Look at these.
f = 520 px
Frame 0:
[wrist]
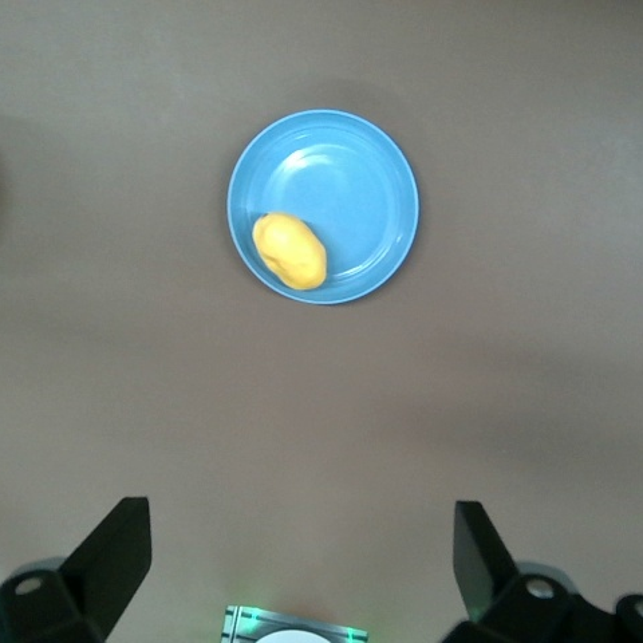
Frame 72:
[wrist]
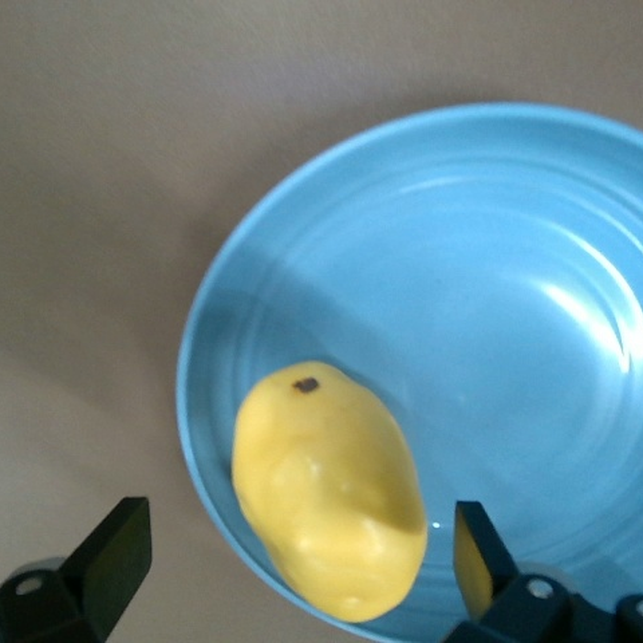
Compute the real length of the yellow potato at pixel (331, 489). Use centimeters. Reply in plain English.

Maybe 8.1 centimeters.

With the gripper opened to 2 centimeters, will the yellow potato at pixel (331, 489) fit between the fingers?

Nope

